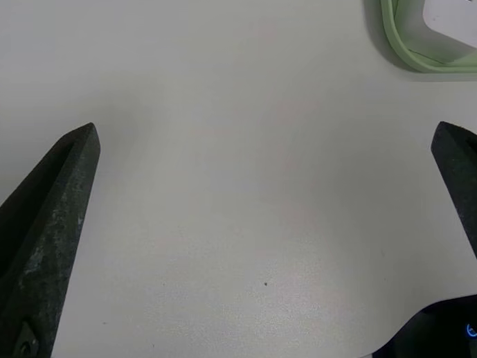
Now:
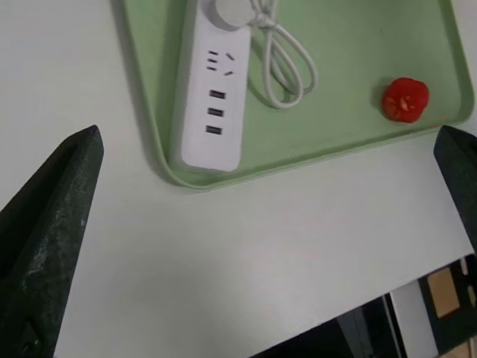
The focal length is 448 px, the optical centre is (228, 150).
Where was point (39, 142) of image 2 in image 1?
out of view
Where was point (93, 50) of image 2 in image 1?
out of view
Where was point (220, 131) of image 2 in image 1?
out of view
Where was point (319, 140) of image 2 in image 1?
out of view
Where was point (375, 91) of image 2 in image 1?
out of view
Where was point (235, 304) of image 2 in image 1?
[448, 228]
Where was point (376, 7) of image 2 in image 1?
out of view
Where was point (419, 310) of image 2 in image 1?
out of view
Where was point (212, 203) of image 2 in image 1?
[435, 98]
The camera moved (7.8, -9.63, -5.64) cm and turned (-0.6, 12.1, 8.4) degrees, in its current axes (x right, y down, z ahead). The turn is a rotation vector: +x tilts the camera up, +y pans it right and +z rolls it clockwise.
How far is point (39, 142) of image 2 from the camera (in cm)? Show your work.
Same point in image 1: out of view, so can't triangulate
Estimated depth ≈ 31.9 cm
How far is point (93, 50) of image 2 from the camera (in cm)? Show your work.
Same point in image 1: out of view, so can't triangulate
Estimated depth ≈ 34.4 cm
